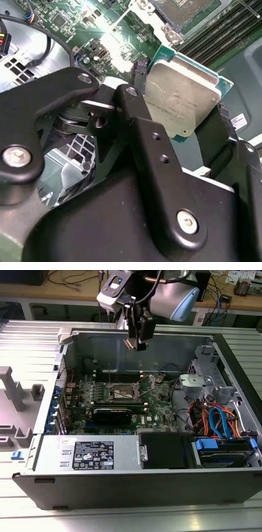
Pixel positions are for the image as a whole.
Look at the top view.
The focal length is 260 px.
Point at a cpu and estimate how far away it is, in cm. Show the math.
Pixel: (183, 98)
Endpoints: (145, 77), (208, 113)
Size in pixels = √((208 - 145)² + (113 - 77)²) = 73 px
Actual size ≈ 4.3 cm
Distance = focal length × actual size / size in pixels = 260 × 4.3 / 73 = 15.3 cm
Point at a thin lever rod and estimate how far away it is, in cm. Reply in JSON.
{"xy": [247, 7], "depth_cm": 27.2}
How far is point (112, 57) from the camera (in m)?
0.315
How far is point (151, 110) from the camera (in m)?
0.152
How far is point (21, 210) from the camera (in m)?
0.061
